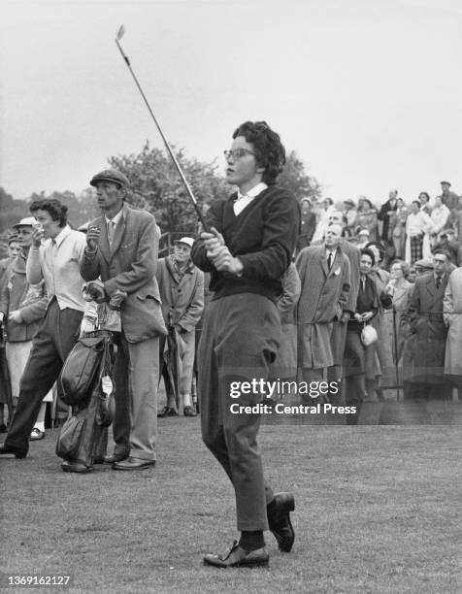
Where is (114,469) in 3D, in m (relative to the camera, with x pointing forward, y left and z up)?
(8.12, 0.79, -1.16)

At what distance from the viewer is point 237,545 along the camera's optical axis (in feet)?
17.1

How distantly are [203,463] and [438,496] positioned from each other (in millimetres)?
1966

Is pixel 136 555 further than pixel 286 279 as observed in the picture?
No

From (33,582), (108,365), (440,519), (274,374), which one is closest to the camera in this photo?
(33,582)

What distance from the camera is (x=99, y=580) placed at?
488 centimetres

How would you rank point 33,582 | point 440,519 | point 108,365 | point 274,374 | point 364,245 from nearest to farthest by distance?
point 33,582, point 440,519, point 108,365, point 274,374, point 364,245

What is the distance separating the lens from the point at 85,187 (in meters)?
12.6

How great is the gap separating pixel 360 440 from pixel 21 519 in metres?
3.97

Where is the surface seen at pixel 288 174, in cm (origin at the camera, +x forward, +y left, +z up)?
(1562, -75, 159)

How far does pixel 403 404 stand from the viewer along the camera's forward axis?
11.8m

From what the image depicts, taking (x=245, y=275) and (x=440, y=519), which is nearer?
(x=245, y=275)

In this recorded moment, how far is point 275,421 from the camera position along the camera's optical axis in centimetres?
1077

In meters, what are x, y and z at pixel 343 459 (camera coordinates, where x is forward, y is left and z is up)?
(8.48, -0.79, -1.15)

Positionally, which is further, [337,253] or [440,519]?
[337,253]

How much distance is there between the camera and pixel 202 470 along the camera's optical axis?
8000mm

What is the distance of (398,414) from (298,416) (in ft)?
3.72

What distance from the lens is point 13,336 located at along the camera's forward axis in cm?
1050

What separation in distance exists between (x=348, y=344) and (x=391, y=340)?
50.9 inches

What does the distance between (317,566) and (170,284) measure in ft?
24.0

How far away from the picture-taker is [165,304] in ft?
40.4

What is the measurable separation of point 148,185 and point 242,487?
1062cm

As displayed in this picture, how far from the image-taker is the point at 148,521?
20.3 ft
